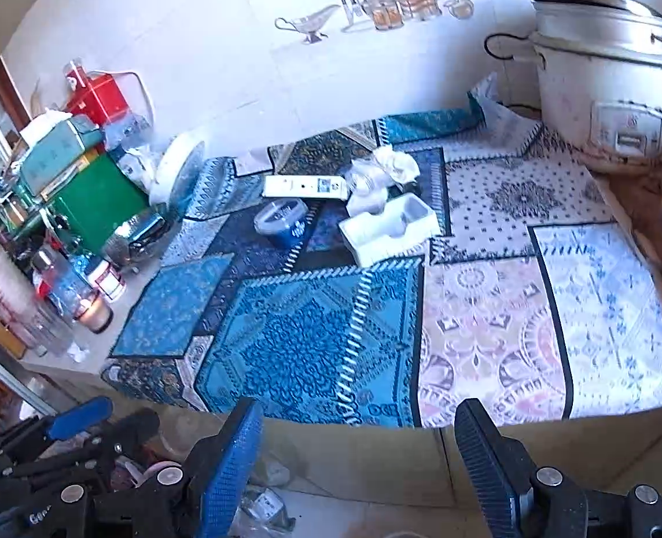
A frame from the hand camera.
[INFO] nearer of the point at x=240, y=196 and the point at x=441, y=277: The point at x=441, y=277.
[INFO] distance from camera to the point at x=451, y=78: 58.6 cm.
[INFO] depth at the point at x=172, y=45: 63.5 cm.
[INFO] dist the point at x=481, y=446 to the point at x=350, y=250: 37.5 cm.
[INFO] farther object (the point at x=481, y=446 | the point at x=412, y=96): The point at x=412, y=96.
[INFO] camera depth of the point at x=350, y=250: 44.9 cm.
